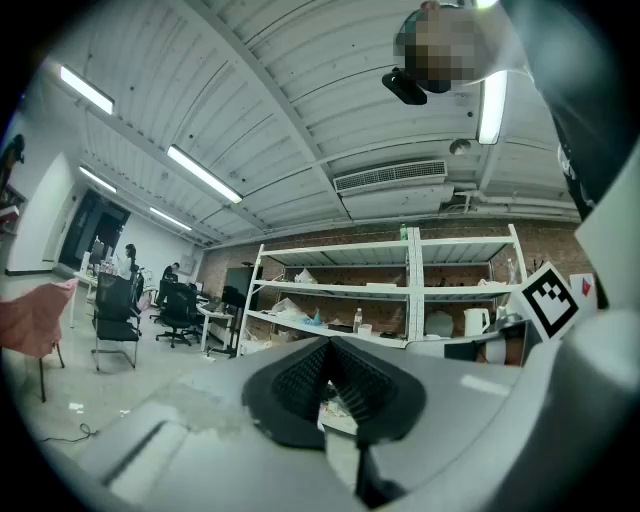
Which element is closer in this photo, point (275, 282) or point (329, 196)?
point (275, 282)

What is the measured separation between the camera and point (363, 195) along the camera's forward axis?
1.656m

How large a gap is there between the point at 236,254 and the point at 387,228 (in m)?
3.458

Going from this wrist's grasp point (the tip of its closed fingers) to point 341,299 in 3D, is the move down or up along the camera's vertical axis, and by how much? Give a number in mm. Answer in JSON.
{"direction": "down", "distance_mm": 474}

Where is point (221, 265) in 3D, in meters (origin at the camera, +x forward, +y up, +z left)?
(3.710, -0.183, 2.827)

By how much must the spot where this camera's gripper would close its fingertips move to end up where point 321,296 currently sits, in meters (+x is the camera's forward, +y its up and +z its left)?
(1.939, -0.469, 0.037)

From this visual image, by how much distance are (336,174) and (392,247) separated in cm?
119.0

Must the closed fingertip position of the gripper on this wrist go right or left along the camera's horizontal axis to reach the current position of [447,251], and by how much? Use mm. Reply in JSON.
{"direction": "right", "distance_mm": 1154}

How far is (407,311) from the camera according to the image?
1.452 m

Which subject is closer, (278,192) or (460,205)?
(460,205)

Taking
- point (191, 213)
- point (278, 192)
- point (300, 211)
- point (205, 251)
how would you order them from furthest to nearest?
point (205, 251) → point (191, 213) → point (300, 211) → point (278, 192)

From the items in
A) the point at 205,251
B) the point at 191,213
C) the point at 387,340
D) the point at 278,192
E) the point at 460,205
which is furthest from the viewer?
the point at 205,251

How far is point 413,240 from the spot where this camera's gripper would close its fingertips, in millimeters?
1309

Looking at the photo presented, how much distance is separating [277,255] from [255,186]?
46.15 inches

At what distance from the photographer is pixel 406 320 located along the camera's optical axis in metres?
1.421

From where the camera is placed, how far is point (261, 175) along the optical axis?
1899 mm

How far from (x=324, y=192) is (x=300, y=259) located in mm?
1049

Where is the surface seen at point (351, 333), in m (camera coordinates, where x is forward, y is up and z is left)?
(1.159, -0.617, -0.229)

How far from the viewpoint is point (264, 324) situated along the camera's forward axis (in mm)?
2336

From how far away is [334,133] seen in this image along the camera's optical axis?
1.276 meters

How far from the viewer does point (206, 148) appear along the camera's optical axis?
55.86 inches

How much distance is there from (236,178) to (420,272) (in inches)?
103.95

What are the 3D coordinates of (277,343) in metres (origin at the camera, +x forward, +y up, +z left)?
(1.453, -0.907, 0.493)

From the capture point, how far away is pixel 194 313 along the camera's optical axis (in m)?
2.342

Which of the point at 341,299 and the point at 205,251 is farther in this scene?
the point at 205,251

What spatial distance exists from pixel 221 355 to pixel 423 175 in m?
3.831

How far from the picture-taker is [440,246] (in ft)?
3.661
